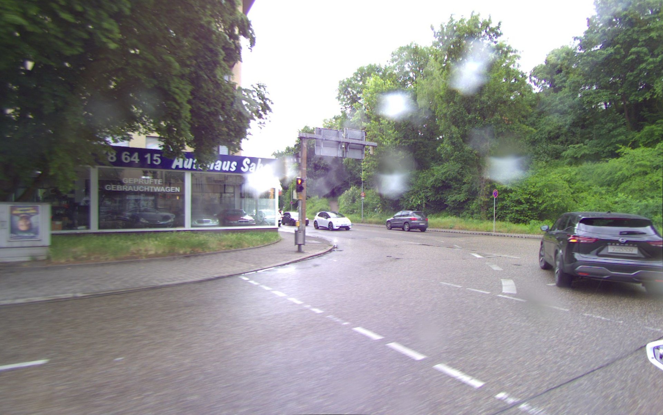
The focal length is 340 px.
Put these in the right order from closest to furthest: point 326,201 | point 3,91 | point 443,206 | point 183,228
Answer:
1. point 3,91
2. point 183,228
3. point 443,206
4. point 326,201

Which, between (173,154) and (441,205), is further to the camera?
(441,205)

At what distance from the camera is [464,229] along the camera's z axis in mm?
27364

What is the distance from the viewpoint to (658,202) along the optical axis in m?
22.8

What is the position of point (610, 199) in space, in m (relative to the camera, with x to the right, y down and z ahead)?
(20.96, -0.80, 25.79)

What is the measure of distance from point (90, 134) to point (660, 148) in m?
34.3

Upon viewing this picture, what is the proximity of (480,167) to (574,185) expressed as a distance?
738 cm

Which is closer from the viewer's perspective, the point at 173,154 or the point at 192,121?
the point at 192,121

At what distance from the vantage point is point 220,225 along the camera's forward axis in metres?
18.5

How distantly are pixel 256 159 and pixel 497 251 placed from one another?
1315cm

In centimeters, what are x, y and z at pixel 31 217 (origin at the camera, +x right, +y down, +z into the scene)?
(-788, 17, 886)

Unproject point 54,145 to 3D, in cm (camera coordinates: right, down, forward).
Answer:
(-696, -154, 847)

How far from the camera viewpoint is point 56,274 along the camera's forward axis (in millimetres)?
7763

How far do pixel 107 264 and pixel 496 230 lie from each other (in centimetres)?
2417

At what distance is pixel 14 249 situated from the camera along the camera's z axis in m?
8.75

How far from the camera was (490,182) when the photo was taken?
108 feet

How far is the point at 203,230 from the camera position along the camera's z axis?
15.1 meters

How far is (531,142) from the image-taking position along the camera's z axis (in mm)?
41636

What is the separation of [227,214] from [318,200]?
4119cm

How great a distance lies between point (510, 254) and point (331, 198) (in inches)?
2233

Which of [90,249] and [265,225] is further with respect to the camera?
[265,225]

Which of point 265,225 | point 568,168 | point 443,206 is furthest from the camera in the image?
point 443,206

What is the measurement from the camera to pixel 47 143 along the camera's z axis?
8.77 metres
